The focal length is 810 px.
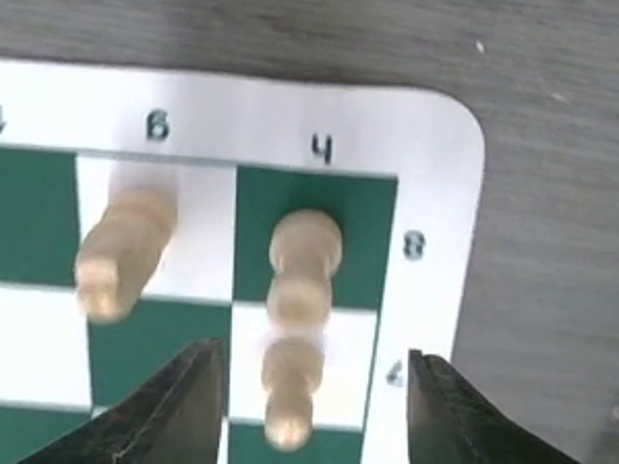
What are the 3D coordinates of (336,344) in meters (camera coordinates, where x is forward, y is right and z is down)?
(0.207, 0.007, 0.029)

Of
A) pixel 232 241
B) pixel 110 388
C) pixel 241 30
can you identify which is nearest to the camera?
pixel 241 30

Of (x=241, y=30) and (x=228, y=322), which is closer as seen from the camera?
(x=241, y=30)

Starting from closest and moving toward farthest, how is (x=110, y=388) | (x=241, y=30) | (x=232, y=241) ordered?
(x=241, y=30)
(x=232, y=241)
(x=110, y=388)

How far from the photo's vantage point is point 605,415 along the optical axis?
0.216 metres

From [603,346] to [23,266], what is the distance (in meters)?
0.147

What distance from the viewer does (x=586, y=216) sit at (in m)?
0.191

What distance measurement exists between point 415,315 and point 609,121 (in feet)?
0.213

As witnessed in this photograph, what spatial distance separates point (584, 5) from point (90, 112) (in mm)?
109

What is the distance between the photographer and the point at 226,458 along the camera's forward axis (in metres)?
0.224

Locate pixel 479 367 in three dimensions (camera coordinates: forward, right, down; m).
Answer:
(0.210, 0.044, 0.036)

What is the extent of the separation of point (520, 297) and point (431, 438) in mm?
93

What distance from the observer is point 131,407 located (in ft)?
0.363

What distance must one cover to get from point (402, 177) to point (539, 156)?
0.103 feet

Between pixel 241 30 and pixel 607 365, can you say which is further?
pixel 607 365

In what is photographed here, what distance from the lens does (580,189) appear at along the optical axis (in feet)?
0.616

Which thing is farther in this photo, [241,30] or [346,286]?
[346,286]

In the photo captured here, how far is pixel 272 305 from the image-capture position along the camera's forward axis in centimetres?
16.8

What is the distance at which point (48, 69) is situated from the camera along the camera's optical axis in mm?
179

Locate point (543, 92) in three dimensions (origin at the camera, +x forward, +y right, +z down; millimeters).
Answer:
(178, 51, -31)

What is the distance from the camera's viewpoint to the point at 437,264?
0.643 feet

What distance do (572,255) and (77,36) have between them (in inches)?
4.90

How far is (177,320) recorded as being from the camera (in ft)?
0.672
